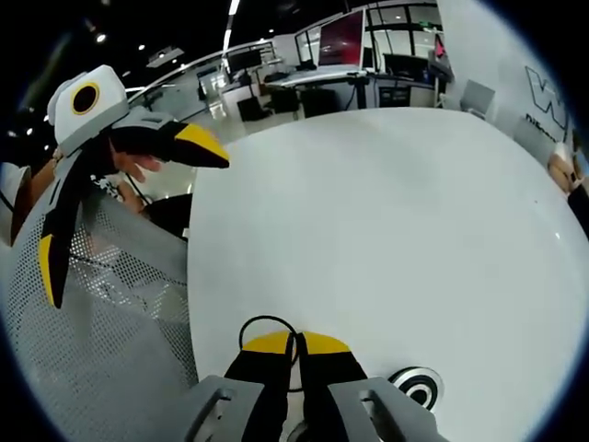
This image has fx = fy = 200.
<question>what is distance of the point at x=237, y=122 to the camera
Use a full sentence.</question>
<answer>The distance from the camera to the point at x=237, y=122 is 295.9 cm.</answer>
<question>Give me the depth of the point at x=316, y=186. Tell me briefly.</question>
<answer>The point at x=316, y=186 sits 23.3 cm from the camera.</answer>
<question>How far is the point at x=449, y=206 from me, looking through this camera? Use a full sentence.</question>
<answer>The point at x=449, y=206 appears at a camera distance of 17.8 cm.</answer>
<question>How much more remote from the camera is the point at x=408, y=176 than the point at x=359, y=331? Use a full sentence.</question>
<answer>Relative to the camera, the point at x=408, y=176 is deeper than the point at x=359, y=331 by 10.1 cm.</answer>
